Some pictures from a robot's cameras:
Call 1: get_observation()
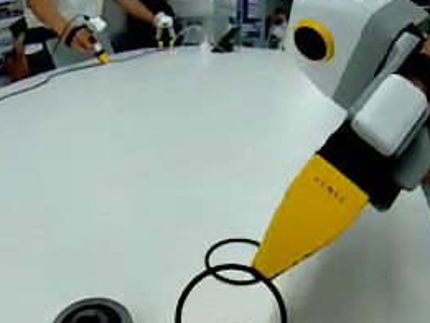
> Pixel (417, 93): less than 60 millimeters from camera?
no
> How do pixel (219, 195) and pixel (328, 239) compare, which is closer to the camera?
pixel (328, 239)
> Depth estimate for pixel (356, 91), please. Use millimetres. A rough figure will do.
around 193 millimeters
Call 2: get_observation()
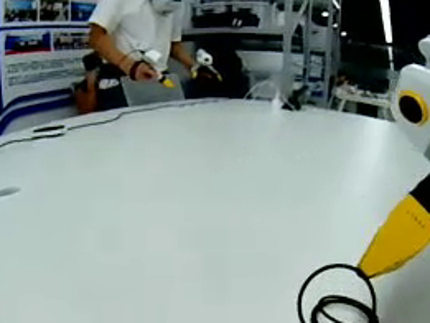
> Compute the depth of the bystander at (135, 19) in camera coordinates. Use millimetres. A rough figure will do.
around 1548 millimeters
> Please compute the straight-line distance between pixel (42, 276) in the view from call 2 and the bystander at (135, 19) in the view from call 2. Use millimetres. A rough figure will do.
around 1541 millimeters
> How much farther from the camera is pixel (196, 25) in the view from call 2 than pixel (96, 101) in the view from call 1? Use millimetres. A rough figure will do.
1980 millimeters
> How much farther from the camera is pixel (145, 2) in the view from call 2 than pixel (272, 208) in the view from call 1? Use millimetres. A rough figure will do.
1283 millimeters
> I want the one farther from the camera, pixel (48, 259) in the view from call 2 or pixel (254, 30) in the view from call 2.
pixel (254, 30) in the view from call 2
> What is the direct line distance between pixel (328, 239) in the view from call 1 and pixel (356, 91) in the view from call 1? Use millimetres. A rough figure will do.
around 112 millimeters
